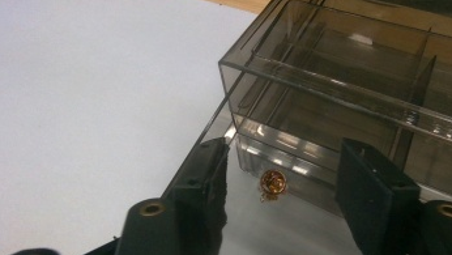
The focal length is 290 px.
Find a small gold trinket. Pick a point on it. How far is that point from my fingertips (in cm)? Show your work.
Where the fingertips would meet: pixel (276, 162), depth ≈ 11.2 cm
Small gold trinket: pixel (272, 179), depth ≈ 11.9 cm
Ahead = object depth - fingertip depth = 11.9 - 11.2 = 0.7 cm
Right of the fingertips ≈ -0.1 cm
Down from the fingertips ≈ 0.7 cm
Straight-line distance = √(ahead² + right² + down²) = √(0.7² + (-0.1)² + 0.7²) = 1.0 cm
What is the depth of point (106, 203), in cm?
20.3
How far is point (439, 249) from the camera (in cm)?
5.7
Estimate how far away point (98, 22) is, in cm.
31.1
